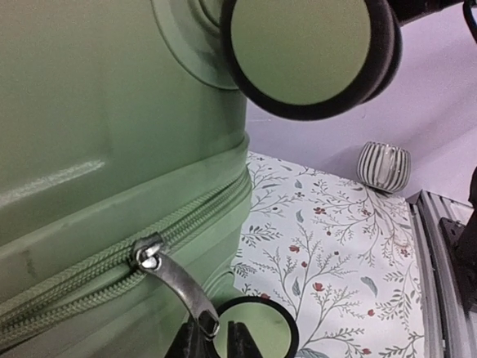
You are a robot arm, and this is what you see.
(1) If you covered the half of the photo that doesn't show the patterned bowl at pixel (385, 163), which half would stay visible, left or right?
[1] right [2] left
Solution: 1
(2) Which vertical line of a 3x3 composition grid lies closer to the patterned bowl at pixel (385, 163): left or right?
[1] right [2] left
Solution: 1
